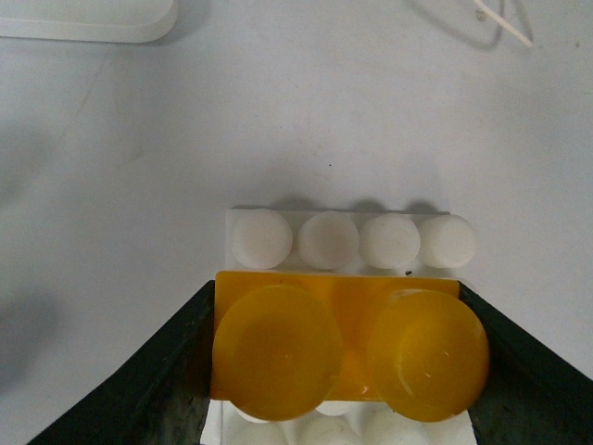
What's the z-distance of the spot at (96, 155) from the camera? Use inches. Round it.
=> 7 inches
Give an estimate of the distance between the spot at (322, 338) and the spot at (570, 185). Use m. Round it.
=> 0.24 metres
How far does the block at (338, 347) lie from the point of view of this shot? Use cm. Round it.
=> 8 centimetres
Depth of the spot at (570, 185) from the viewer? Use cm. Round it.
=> 24 centimetres
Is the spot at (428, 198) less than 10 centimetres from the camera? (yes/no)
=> No
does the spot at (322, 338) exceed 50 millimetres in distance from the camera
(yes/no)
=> Yes
